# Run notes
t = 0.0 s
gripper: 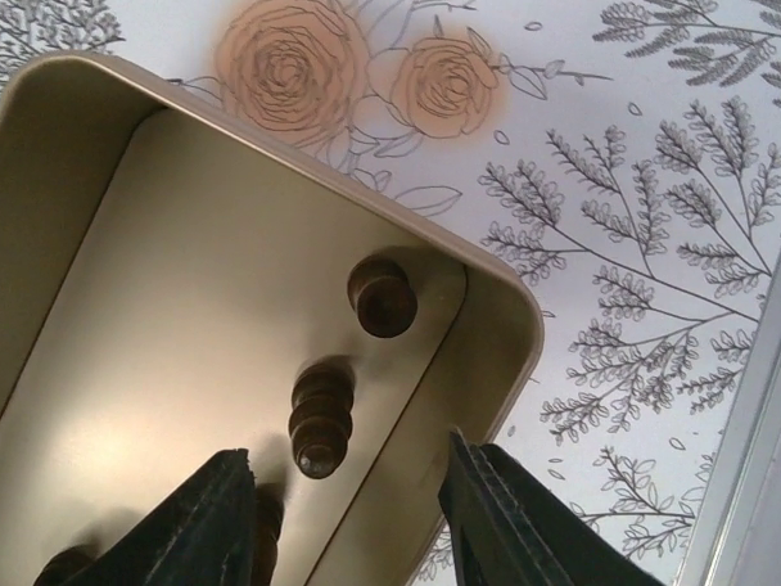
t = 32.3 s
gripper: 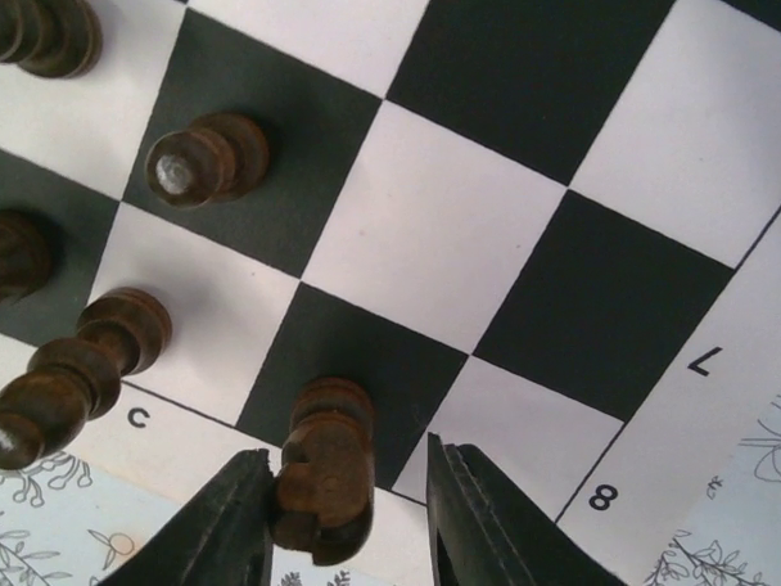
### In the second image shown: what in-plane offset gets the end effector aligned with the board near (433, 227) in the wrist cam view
right 0.5 inches / up 1.4 inches

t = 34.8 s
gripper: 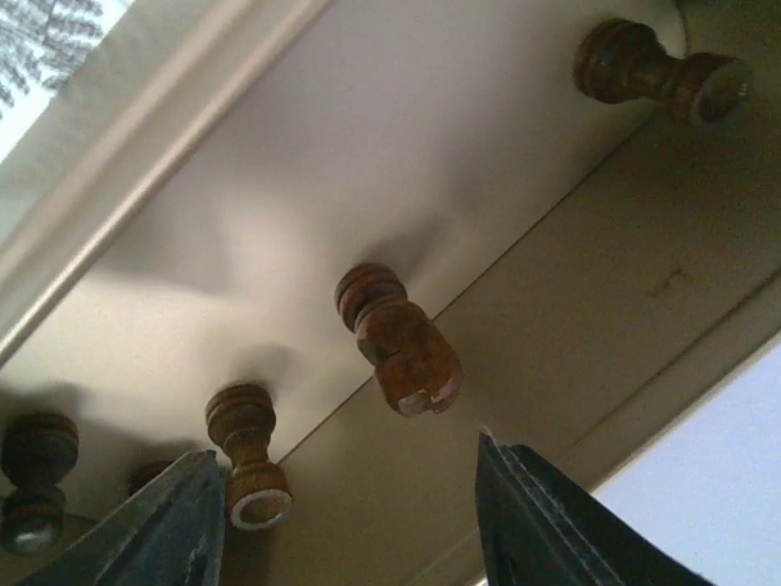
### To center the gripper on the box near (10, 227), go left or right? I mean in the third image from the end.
left

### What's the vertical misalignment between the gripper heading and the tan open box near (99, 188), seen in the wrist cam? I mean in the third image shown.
up 2.3 inches

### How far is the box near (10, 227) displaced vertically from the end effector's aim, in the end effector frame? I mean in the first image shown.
up 1.4 inches

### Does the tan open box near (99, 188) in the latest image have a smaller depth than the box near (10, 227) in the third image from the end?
yes

